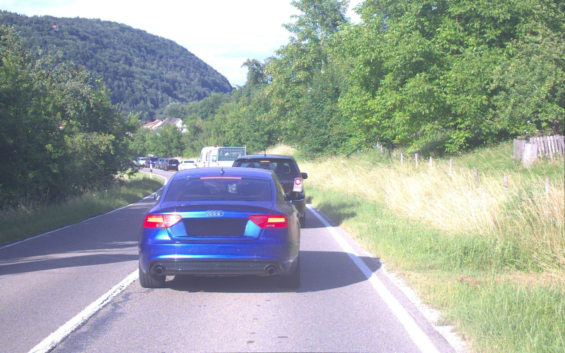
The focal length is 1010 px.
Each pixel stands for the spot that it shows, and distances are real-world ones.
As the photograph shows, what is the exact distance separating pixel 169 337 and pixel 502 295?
3603 mm

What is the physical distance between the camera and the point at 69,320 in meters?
9.19

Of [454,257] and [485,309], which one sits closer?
[485,309]

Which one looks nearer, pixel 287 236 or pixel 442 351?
pixel 442 351

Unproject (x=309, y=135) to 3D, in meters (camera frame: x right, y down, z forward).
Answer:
(2.24, -2.88, 78.72)

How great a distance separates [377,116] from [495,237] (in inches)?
1324

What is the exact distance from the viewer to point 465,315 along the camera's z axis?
9.59 m

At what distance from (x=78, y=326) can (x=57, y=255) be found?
671 centimetres

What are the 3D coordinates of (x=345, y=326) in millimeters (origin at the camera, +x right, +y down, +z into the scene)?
(594, 1382, 9161)

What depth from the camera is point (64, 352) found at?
7762 mm

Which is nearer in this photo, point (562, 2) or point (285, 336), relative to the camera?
point (285, 336)

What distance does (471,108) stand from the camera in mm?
41079

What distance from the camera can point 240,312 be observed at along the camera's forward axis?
986 centimetres

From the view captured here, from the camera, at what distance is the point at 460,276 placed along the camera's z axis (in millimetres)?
12467

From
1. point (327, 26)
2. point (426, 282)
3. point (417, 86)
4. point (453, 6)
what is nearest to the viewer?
point (426, 282)

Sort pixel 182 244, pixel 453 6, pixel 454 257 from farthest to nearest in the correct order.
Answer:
pixel 453 6 → pixel 454 257 → pixel 182 244

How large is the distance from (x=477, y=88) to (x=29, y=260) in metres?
29.4

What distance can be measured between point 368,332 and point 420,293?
291cm

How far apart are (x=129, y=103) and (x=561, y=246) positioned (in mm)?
38697

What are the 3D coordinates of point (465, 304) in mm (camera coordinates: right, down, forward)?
(1866, 1321, 10161)

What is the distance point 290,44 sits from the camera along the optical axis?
76.9m

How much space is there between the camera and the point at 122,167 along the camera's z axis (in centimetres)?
5130

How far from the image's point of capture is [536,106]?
34.3m
